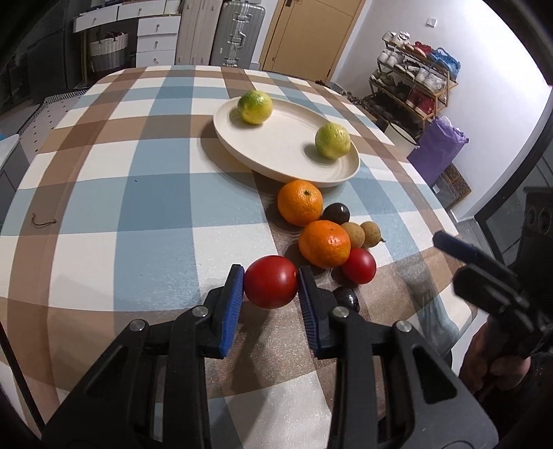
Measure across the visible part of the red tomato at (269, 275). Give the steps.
True size ≈ 3.0 cm
Edges: (268, 255), (271, 308)
Size in the image = sqrt((271 - 268)^2 + (308 - 255)^2) = 53 px
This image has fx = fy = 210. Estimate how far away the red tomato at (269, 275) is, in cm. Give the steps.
Depth = focal length * true size / size in the image = 210 * 3.0 / 53 = 11.9 cm
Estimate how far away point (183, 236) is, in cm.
15.7
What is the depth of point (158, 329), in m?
0.07
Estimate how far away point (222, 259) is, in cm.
15.5
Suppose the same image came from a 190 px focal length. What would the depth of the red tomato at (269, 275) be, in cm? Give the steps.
Depth = focal length * true size / size in the image = 190 * 3.0 / 53 = 10.8 cm
